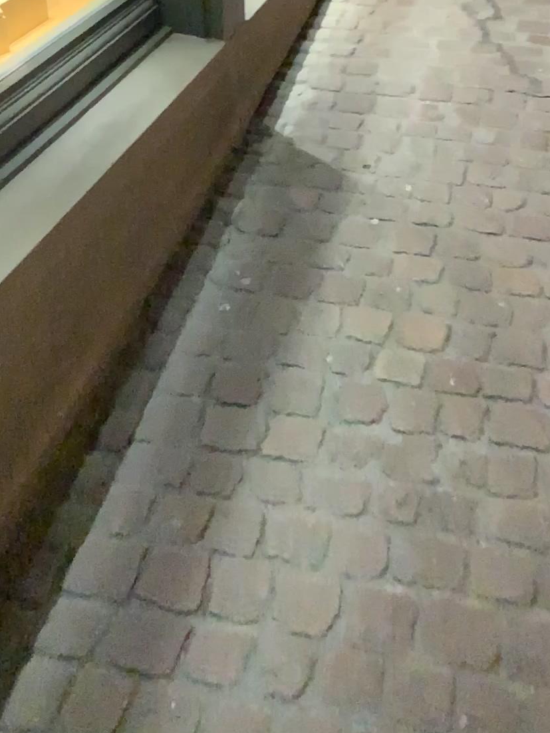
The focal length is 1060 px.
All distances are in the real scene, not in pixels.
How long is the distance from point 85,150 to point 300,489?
696mm

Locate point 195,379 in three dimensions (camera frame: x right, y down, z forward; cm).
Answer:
(-14, 2, 190)

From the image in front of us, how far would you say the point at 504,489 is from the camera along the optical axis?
167 centimetres

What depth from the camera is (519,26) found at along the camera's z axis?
307 cm

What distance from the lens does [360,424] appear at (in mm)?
1793

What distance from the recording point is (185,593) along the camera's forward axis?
1.55 m

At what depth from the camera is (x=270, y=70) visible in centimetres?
274

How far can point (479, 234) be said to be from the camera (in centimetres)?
220

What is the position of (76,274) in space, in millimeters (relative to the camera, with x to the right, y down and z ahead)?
(-326, -151, 1755)

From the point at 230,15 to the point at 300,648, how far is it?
4.97 ft

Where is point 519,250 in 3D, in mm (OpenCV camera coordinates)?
(507, -239, 2156)

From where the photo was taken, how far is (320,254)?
217cm

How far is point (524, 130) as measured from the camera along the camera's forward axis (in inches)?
101

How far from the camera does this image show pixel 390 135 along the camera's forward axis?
2.56 m

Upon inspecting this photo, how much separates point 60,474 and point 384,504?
20.5 inches

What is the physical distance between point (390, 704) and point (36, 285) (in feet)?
2.54
